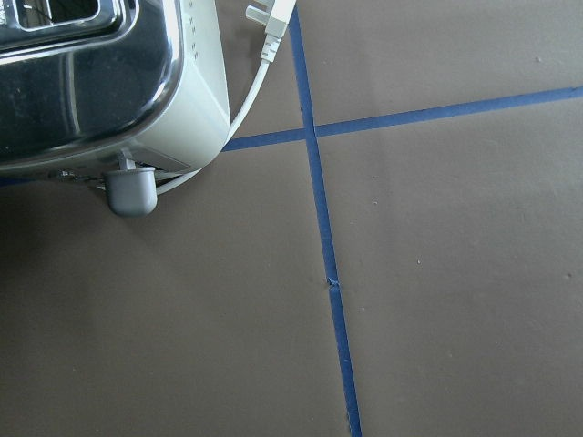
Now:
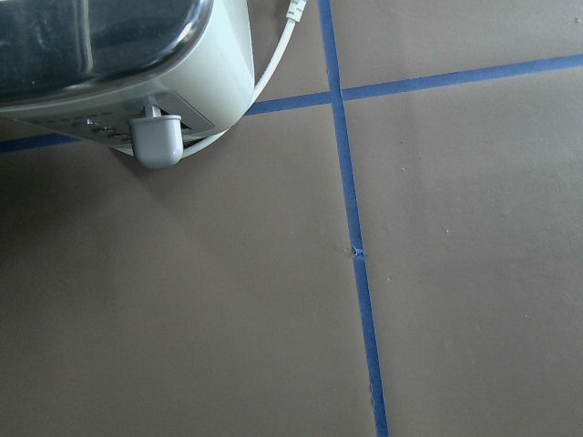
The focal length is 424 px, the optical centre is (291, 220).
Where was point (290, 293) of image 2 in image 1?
[267, 325]
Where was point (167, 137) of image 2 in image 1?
[141, 189]
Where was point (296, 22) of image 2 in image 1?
[270, 62]
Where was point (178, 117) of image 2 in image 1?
[152, 169]
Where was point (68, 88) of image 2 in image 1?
[45, 151]
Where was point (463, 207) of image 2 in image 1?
[433, 238]
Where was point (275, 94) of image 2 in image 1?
[251, 130]
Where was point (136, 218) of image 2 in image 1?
[114, 253]
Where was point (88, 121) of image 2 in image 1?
[64, 173]
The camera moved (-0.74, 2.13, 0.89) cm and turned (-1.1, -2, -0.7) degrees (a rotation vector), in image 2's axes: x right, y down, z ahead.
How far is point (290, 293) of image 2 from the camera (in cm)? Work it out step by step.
In image 1: (267, 325)
Lens distortion: small
Without the rotation = (267, 325) rotated by (1.1, 2, 0.7) degrees = (281, 316)
Parallax in y = 316 - 293 = 23 px
Pixels from centre = 316 - 220 = 96 px
Depth = (focal length × move down - pixels from centre × move ahead) / parallax = (424 × 2.13 - 96 × 0.89) / 23 = (903.12 - 85.44) / 23 = 817.68 / 23 = 35.6 cm
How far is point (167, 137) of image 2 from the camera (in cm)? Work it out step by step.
In image 1: (141, 189)
Lens distortion: small
Without the rotation = (141, 189) rotated by (1.1, 2, 0.7) degrees = (158, 179)
Parallax in y = 179 - 137 = 42 px
Pixels from centre = 179 - 220 = -41 px
Depth = (focal length × move down - pixels from centre × move ahead) / parallax = (424 × 2.13 - (-41) × 0.89) / 42 = (903.12 - (-36.49)) / 42 = 939.61 / 42 = 22.4 cm
